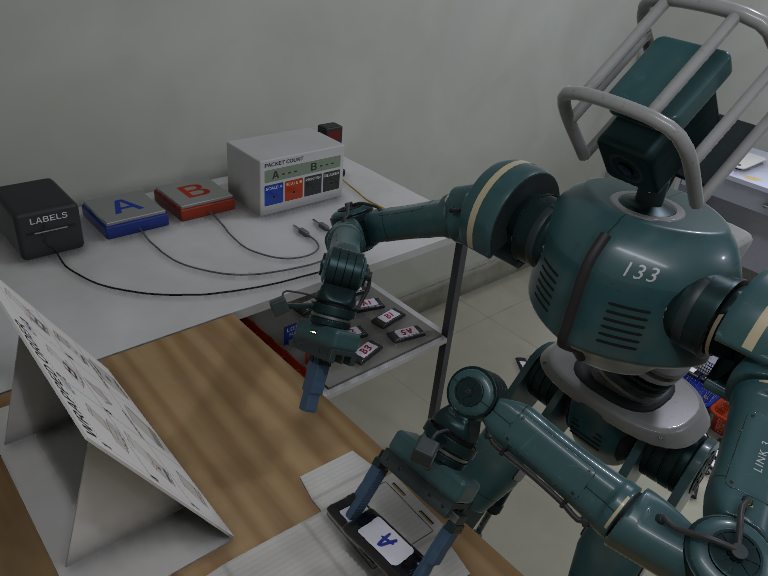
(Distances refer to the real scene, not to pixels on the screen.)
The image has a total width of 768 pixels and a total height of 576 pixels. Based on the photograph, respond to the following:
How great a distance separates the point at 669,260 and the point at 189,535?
0.715 metres

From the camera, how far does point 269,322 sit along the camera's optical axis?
74.81 inches

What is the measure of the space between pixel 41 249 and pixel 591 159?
8.454 feet

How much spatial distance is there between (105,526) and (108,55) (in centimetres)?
114.2

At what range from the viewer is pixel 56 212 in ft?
4.572

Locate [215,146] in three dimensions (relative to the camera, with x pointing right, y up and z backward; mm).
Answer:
(-464, 390, -1837)

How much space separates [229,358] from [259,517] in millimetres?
356

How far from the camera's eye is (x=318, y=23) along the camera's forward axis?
74.00 inches

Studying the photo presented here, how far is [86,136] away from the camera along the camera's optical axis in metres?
1.593

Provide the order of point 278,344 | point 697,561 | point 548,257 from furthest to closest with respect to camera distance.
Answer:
1. point 278,344
2. point 548,257
3. point 697,561

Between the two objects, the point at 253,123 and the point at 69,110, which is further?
the point at 253,123

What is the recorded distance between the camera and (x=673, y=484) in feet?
3.688

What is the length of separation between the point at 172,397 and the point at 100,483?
0.306 metres

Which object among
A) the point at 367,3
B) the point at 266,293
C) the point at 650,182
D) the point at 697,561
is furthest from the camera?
the point at 367,3

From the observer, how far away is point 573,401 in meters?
1.198

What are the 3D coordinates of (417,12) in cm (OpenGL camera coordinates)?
(10.6, 86.8, -210.1)

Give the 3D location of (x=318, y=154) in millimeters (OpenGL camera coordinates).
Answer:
(-168, 342, -1707)

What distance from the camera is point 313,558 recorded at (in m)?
0.849

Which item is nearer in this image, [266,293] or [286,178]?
[266,293]

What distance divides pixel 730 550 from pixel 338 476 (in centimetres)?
52.3

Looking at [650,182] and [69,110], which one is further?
[69,110]

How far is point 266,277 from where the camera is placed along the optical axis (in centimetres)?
143.3

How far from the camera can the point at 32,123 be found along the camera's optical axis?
1501 millimetres
